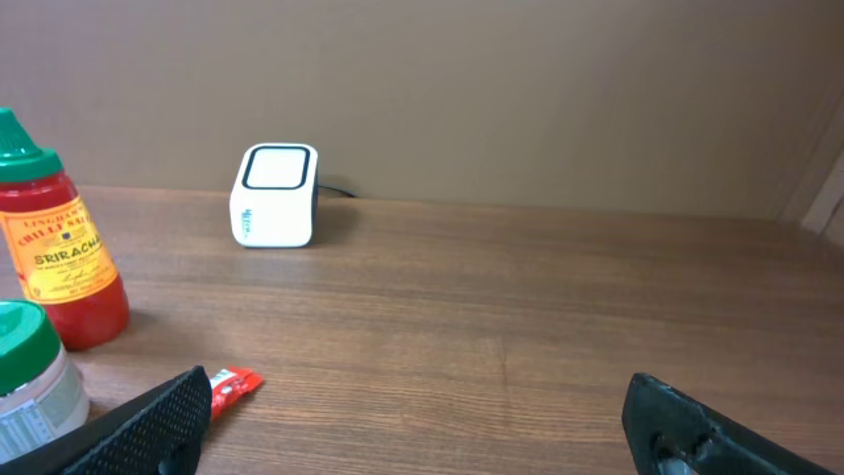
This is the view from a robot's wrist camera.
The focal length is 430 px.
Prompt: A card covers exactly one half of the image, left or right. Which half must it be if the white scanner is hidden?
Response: left

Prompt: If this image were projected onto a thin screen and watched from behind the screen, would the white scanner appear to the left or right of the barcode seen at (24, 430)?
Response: left

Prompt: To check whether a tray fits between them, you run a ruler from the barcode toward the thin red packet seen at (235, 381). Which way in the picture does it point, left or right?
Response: right

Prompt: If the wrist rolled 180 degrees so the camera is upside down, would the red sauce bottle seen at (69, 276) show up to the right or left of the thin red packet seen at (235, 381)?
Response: right

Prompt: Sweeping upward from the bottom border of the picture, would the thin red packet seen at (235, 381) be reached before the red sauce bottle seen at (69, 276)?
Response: yes

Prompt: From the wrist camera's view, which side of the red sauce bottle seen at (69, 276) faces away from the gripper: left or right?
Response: left

